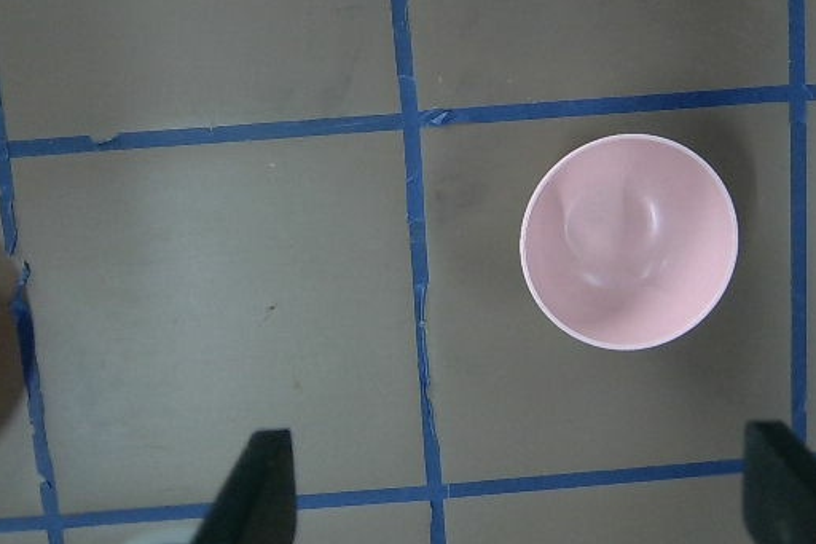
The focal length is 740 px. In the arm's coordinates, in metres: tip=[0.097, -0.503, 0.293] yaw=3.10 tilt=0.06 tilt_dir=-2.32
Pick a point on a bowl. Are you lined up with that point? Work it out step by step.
Bowl: pixel (630, 243)
Spot straight below the gripper: (465, 243)
Error right in the picture ≈ 0.099 m
Error up in the picture ≈ -0.002 m
Picture right, in the arm's axes = (cos(yaw), sin(yaw)) = (cos(3.10), sin(3.10)) = (-0.999, 0.042)
Picture up, in the arm's axes = (-sin(yaw), cos(yaw)) = (-0.042, -0.999)
Move = error right * picture right + error up * picture up = 0.099 * (-0.999, 0.042) + (-0.002) * (-0.042, -0.999) = (-0.099, 0.006) m
New position = tip + move = (0.097, -0.503) + (-0.099, 0.006) = (-0.002, -0.497) m
Distance to move = sqrt((-0.099)^2 + 0.006^2) = 0.099 m
Lined up (within 0.02 m)? 0.099 >= 0.02, so no
